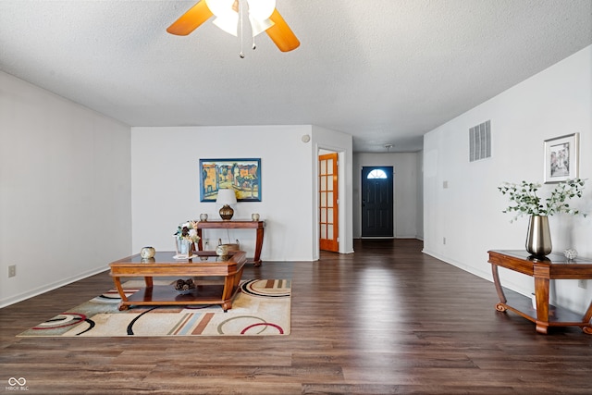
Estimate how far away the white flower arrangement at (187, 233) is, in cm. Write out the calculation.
Edges: (173, 235), (198, 235)
Real size ≈ 26.2 cm
Size in the image = 198 - 173 = 25 px
Focal length ≈ 300 px
Depth = focal length × real size / size in the image = 300 × 26.2 / 25 = 314.4 cm
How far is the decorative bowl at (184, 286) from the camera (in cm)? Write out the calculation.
Edges: (174, 286), (195, 286)
Real size ≈ 23.6 cm
Size in the image = 195 - 174 = 21 px
Depth = focal length × real size / size in the image = 300 × 23.6 / 21 = 337.1 cm
